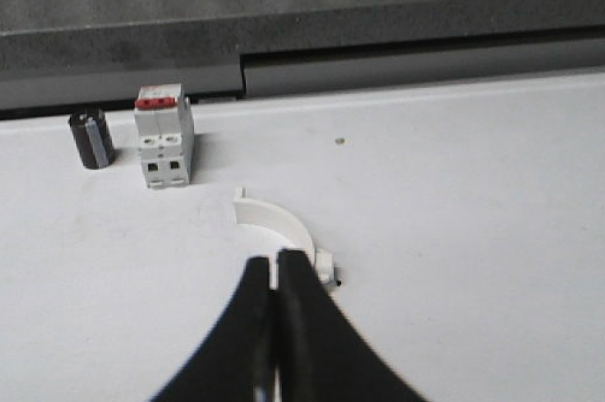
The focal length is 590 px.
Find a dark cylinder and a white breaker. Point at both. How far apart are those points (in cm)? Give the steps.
Dark cylinder: pixel (87, 124), depth ≈ 49.1 cm
White breaker: pixel (162, 106), depth ≈ 45.8 cm
Difference in the image plane ≈ 6.9 cm
Depth difference = 49.1 − 45.8 = 3.3 cm
Straight-line distance = √(difference in the image plane² + depth difference²) = √(6.9² + 3.3²) = 7.6 cm
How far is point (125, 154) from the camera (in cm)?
52.7
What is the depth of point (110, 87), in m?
0.582
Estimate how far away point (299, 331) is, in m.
0.085
